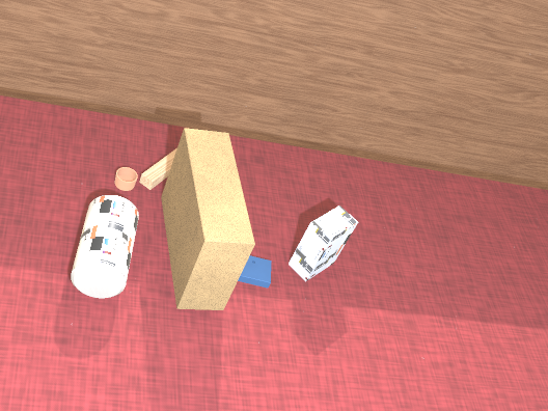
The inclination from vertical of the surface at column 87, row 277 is 0 deg.
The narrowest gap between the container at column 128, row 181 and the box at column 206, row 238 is 4.0 centimeters.
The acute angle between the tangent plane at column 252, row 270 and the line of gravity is 90 deg.
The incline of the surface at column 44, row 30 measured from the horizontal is 90 deg.
